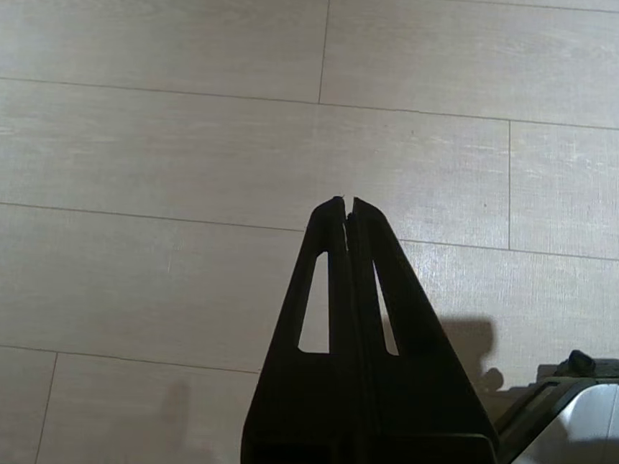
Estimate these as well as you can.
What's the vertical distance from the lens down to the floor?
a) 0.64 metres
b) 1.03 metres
a
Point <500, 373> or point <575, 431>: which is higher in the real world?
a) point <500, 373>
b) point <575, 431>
b
